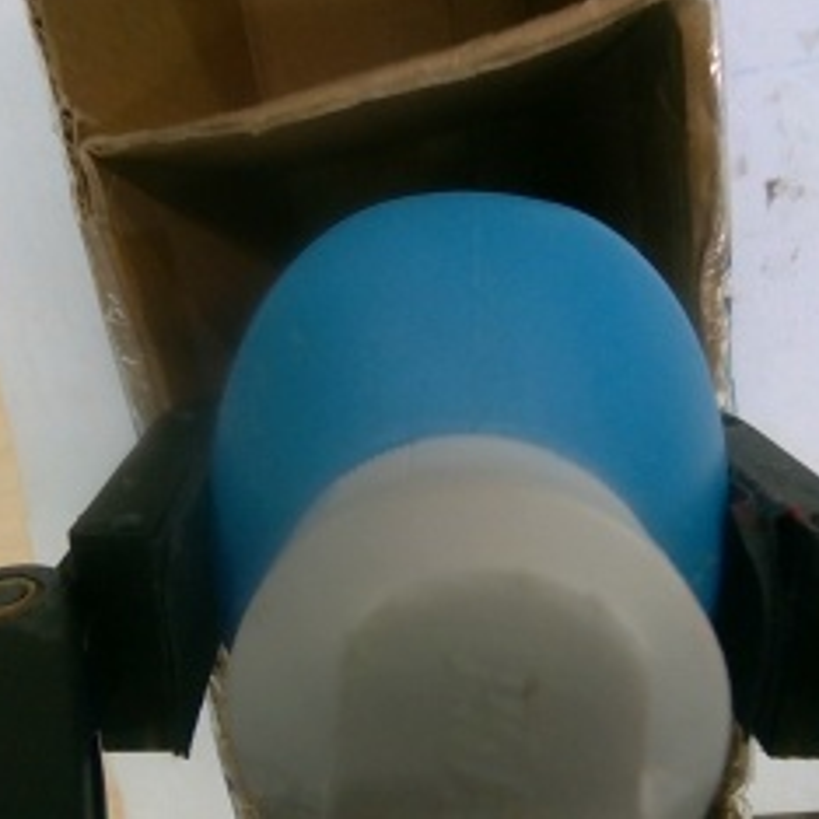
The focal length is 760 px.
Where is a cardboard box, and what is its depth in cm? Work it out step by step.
Position in the image: (488, 75)
Endpoints: (79, 200), (719, 162)
Apparent span = √((719 - 79)² + (200 - 162)²) = 641 px
Real span ≈ 10.1 cm
Distance = focal length · real span / apparent span = 760 · 10.1 / 641 = 12.0 cm
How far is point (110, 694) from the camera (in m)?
0.074
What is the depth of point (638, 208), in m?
0.145
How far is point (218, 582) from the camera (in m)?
0.084
